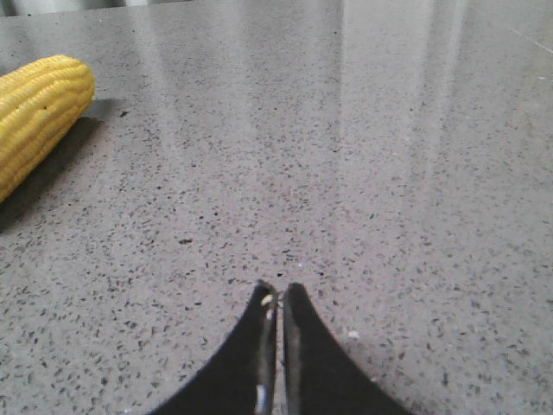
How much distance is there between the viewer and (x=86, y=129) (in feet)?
0.966

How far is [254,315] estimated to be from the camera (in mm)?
96

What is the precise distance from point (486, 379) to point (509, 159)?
0.141 meters

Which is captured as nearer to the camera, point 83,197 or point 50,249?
point 50,249

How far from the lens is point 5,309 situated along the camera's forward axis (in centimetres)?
17.2

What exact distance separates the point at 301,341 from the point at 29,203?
7.88 inches

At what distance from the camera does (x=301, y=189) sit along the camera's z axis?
0.738 feet

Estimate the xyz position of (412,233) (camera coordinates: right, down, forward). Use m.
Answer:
(0.061, 0.016, 0.194)

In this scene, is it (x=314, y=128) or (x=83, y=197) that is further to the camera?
(x=314, y=128)

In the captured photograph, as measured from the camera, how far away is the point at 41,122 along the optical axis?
0.241 m

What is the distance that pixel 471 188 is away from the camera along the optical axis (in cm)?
21.8

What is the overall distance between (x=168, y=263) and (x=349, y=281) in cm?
7.9

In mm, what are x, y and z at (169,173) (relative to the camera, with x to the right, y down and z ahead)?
(-64, -14, 245)

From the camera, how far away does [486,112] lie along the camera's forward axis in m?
0.282

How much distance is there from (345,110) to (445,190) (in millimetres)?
106

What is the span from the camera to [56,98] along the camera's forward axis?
25.9 centimetres

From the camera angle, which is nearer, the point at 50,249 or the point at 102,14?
the point at 50,249

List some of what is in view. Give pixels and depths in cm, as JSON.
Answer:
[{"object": "corn", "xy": [39, 107], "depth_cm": 24.4}]
